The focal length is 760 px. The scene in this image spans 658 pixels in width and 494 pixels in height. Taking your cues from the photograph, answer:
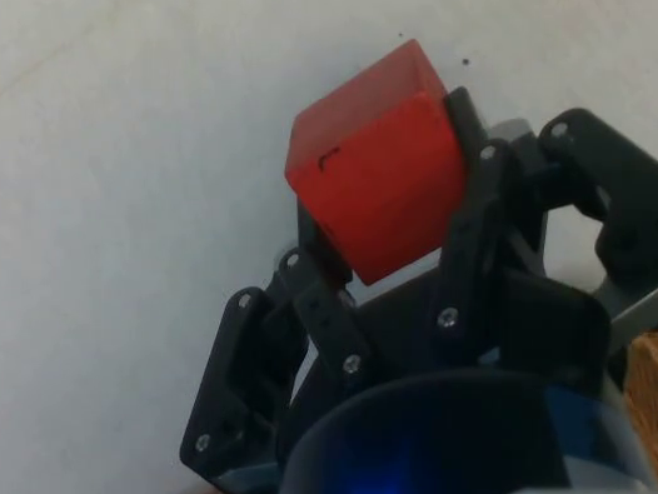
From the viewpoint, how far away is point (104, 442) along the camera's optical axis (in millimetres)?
460

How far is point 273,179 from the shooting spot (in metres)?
0.372

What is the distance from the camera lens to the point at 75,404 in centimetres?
44.6

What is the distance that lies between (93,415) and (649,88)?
0.347 meters

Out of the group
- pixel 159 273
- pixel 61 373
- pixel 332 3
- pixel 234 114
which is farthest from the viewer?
pixel 61 373

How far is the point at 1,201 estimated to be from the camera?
38.1cm

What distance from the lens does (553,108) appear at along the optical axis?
0.353m

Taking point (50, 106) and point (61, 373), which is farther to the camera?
point (61, 373)

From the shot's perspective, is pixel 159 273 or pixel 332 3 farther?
pixel 159 273

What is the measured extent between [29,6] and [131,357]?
7.59 inches

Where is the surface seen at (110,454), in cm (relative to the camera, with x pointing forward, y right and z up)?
(46.5, -13.5, -12.9)

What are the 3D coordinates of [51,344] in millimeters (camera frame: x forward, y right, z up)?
(425, -156, -55)

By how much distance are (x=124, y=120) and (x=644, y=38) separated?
0.769 ft

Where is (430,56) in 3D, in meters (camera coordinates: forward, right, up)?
(0.343, 0.045, 0.084)

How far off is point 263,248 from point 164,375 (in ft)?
0.343

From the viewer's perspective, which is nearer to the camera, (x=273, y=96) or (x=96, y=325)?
(x=273, y=96)

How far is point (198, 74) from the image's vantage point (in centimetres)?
34.7

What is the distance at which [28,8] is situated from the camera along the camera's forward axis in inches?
13.17

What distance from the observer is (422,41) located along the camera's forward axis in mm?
339

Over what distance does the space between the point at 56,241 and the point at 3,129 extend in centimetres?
6.3

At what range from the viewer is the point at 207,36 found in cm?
33.9

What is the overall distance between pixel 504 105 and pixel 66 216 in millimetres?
221

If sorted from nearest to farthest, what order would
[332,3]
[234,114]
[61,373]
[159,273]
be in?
[332,3] → [234,114] → [159,273] → [61,373]
